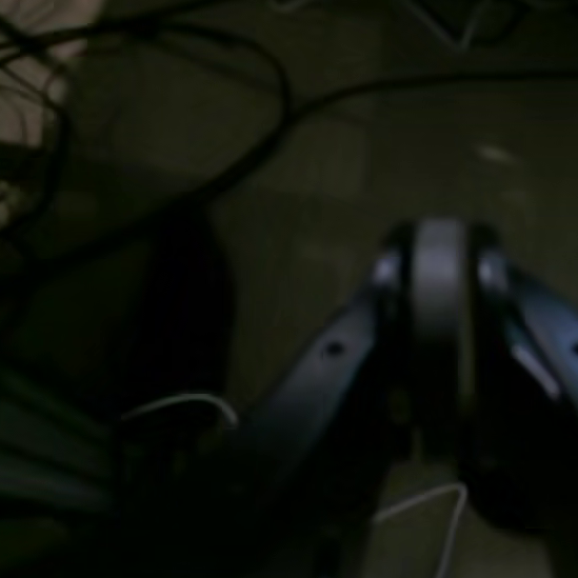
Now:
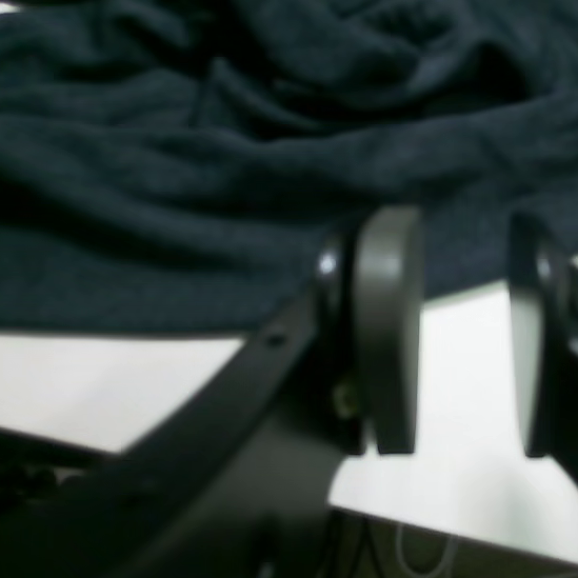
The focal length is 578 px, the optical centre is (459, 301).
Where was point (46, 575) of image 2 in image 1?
on the gripper
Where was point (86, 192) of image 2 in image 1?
out of view
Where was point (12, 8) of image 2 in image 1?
out of view
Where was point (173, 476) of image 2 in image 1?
on the gripper
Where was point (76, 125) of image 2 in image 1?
out of view
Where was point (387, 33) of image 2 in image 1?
out of view
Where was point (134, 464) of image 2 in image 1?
on the gripper
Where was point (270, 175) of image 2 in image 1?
out of view
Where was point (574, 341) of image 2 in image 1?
on the gripper
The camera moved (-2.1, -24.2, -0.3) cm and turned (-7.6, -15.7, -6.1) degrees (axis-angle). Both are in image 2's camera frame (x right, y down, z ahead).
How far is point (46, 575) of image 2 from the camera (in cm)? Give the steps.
Same point in image 1: it moves with the camera, so can't triangulate
Depth by eye ≈ 4.6 cm
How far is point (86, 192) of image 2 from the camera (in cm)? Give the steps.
Same point in image 1: out of view, so can't triangulate
Depth by eye ≈ 16.1 cm
